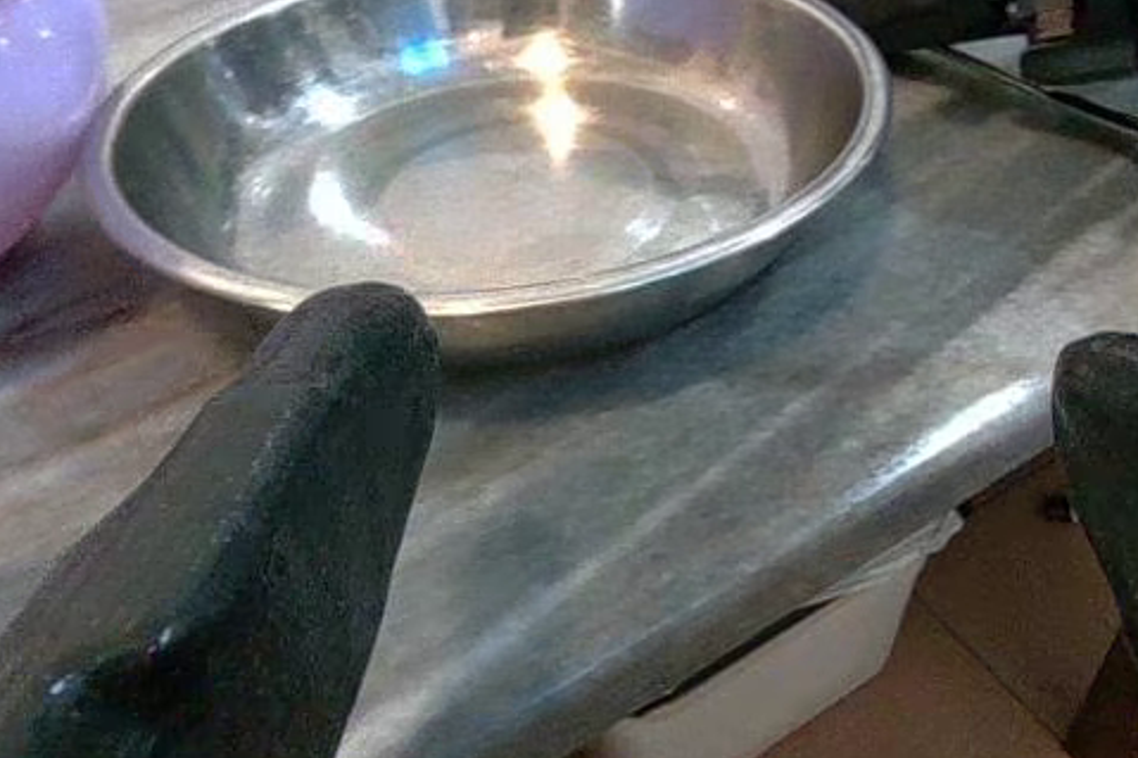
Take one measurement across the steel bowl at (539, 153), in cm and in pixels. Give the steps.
True size ≈ 14.8 cm
Endpoints: (86, 179), (883, 135)
Size in pixels = √((883 − 86)² + (179 − 135)²) = 798 px
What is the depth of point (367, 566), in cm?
8.3
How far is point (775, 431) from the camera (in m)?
0.166
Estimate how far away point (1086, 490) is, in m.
0.094
